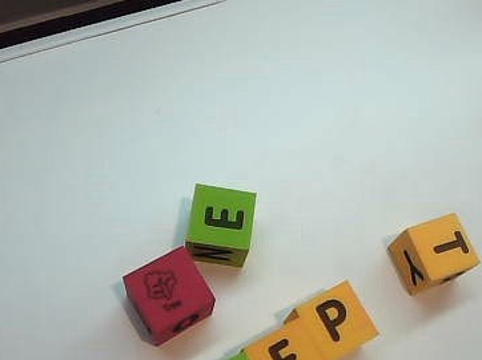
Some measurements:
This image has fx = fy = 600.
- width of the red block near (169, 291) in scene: 52 millimeters
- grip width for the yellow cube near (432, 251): 67 millimeters
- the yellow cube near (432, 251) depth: 515 millimeters
